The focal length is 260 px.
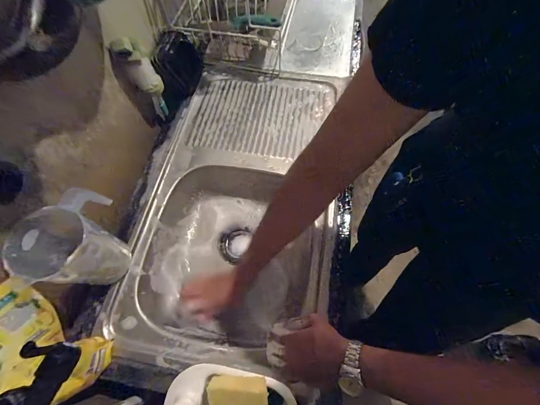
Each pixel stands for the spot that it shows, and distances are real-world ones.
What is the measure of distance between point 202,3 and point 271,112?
42.1 cm

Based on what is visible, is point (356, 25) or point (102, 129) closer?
point (102, 129)

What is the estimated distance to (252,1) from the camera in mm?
752

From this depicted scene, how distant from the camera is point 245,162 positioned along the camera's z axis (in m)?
0.632

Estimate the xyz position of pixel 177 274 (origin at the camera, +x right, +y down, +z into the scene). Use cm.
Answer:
(-21.5, 16.8, 59.8)

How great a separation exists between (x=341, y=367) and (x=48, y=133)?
1.917 feet

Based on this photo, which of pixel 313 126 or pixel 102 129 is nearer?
pixel 102 129

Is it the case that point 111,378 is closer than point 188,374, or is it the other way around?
point 188,374

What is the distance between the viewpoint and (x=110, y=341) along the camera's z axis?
0.451 metres

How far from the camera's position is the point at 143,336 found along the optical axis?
47.7 centimetres

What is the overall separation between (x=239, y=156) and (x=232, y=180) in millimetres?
60

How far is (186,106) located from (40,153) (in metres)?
0.370

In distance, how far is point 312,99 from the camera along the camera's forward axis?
2.342 ft

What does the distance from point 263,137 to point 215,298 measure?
0.403 metres

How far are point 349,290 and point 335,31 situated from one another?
2.595ft

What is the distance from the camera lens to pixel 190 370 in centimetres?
37.7

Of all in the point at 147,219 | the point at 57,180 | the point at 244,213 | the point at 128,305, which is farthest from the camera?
the point at 244,213

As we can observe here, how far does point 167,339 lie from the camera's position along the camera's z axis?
0.474 meters

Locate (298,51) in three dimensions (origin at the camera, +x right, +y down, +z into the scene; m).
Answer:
(0.087, -0.454, 0.776)

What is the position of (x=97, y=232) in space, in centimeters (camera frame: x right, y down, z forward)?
(-28.3, 4.9, 42.1)

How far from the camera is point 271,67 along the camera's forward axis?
74.2cm

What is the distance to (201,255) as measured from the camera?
24.71 inches

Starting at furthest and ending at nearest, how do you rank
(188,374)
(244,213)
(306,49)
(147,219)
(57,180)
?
1. (306,49)
2. (244,213)
3. (147,219)
4. (57,180)
5. (188,374)
